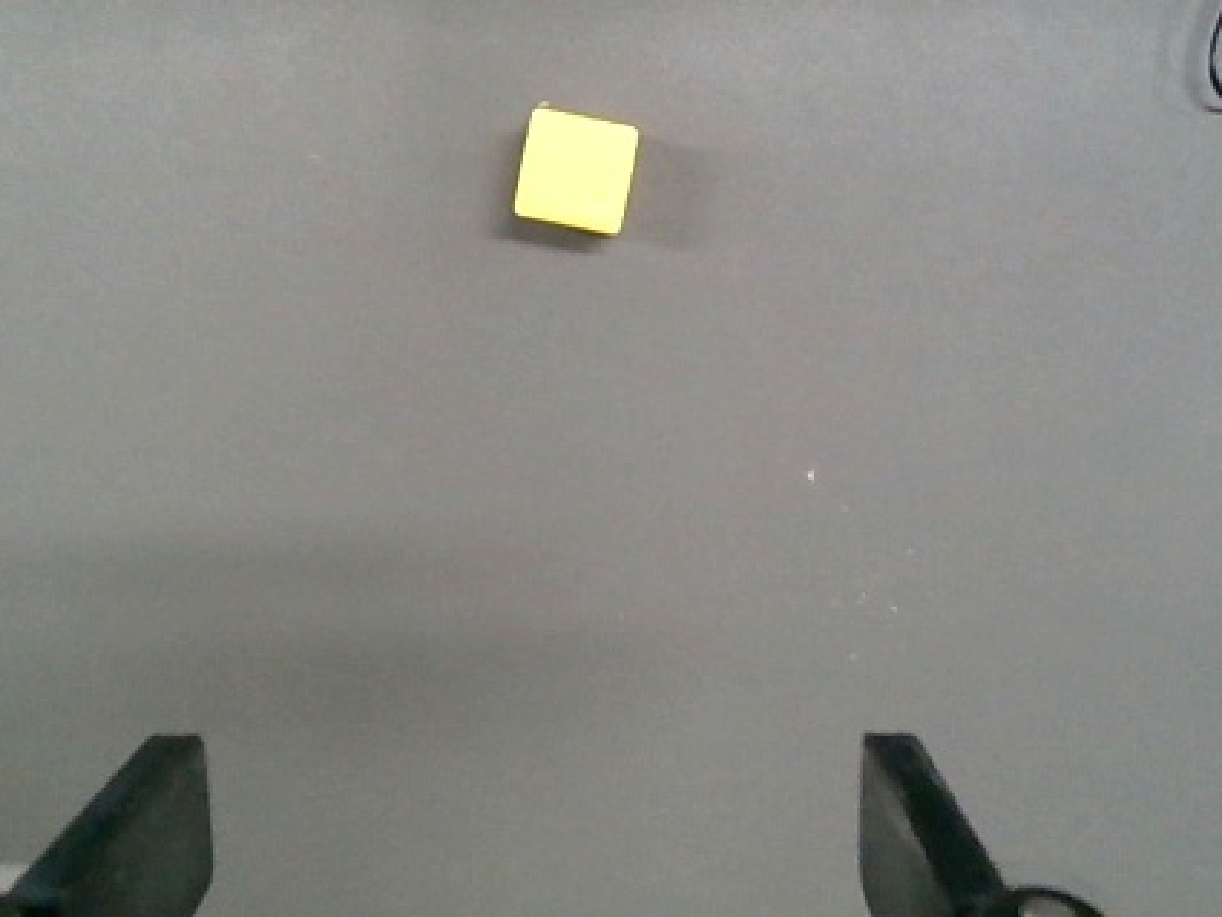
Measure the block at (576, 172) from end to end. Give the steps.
Real size ≈ 4.9 cm
Edge pixels: (565, 226), (587, 119)
Size in pixels = sqrt((587 - 565)^2 + (226 - 119)^2) = 109 px
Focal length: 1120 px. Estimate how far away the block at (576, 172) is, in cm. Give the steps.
Distance = focal length * real size / size in pixels = 1120 * 4.9 / 109 = 50.3 cm
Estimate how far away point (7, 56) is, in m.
0.555
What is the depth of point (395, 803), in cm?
61.5
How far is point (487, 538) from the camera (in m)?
0.589
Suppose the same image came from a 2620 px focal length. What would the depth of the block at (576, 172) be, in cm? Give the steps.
Distance = focal length * real size / size in pixels = 2620 * 4.9 / 109 = 117.8 cm
